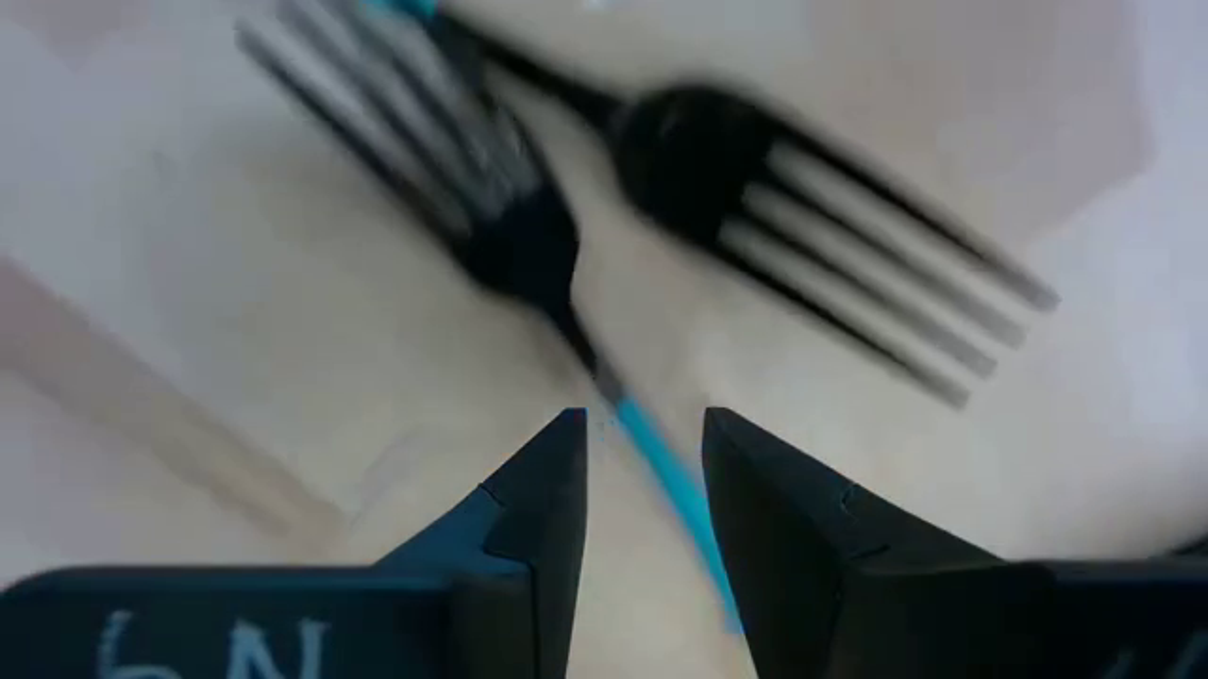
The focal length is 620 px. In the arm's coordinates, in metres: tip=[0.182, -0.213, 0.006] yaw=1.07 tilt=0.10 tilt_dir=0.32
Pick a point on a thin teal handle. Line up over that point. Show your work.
Thin teal handle: pixel (661, 480)
Spot straight below the gripper: (646, 390)
Offset right in the image ≈ 0.004 m
Offset up in the image ≈ -0.023 m
Image right, in the arm's axes = (cos(yaw), sin(yaw)) = (cos(1.07), sin(1.07)) = (0.480, 0.877)
Image up, in the arm's axes = (-sin(yaw), cos(yaw)) = (-0.877, 0.480)
Move = offset right * image right + offset up * image up = 0.004 * (0.480, 0.877) + (-0.023) * (-0.877, 0.480) = (0.022, -0.008) m
New position = tip + move = (0.182, -0.213) + (0.022, -0.008) = (0.204, -0.221) m
Distance to move = sqrt(0.022^2 + (-0.008)^2) = 0.023 m
Lined up already (within 0.02 m)? 0.023 >= 0.02, so no
